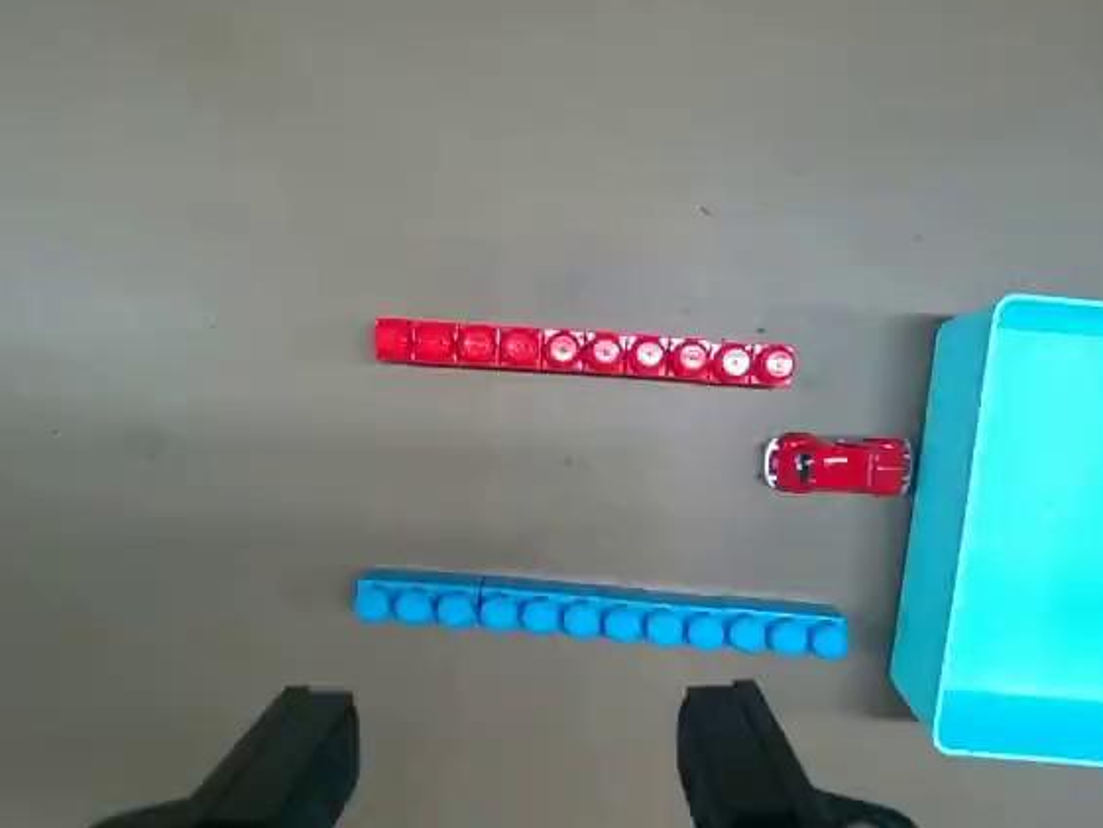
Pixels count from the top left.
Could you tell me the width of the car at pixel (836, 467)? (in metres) Around 0.04 metres.
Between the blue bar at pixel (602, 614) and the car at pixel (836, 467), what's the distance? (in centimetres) Around 21 centimetres.
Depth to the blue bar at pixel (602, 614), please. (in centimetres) Around 56 centimetres.
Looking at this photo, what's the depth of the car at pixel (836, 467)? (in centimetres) Around 59 centimetres.
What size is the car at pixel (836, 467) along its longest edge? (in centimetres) Around 11 centimetres.
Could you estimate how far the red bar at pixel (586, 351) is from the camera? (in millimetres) Around 547 millimetres.
